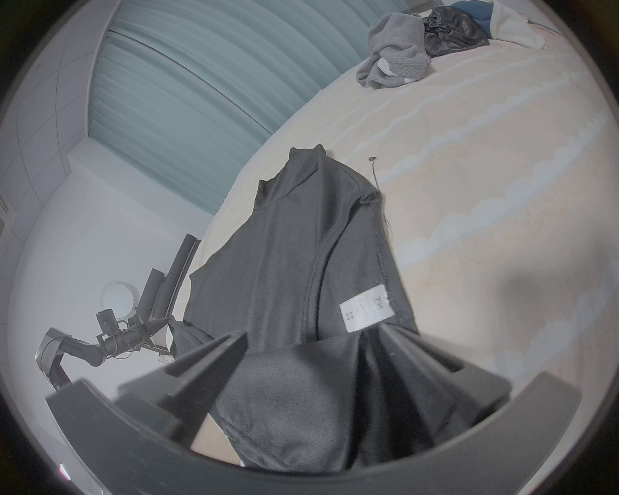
**What distance separates the spot at pixel (427, 123) from the camera?**
0.12 metres.

**Estimate the distance between the camera and the spot at pixel (260, 122).**
1.26 metres.

**Say how far the spot at pixel (199, 153) is from the spot at pixel (260, 122).**
0.86 metres.

**Need the closer of the spot at pixel (305, 117) and the spot at pixel (167, 198) to the camera.**
The spot at pixel (305, 117).

**please estimate depth for the spot at pixel (262, 123)**
1.26 metres.

**Am I right that the spot at pixel (199, 153) is closer to the camera than the spot at pixel (239, 113), or not?**
No.

